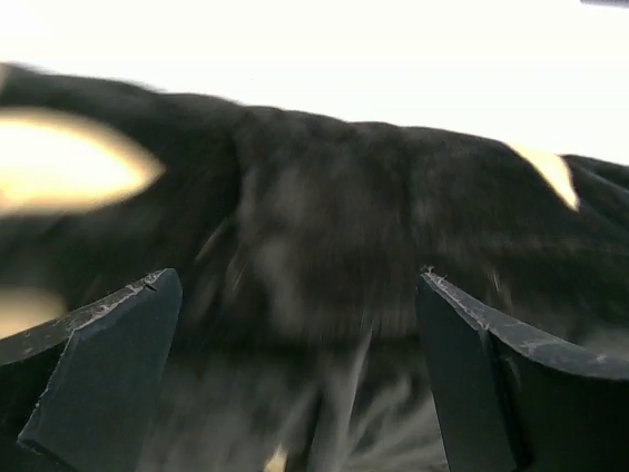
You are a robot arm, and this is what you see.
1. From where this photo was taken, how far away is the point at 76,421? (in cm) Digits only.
8.8
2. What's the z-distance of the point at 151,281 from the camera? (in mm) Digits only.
132
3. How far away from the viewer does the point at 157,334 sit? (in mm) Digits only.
132
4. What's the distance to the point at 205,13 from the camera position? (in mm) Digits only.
480
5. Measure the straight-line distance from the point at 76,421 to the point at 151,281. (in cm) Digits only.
5.0
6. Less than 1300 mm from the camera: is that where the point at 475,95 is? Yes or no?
Yes.
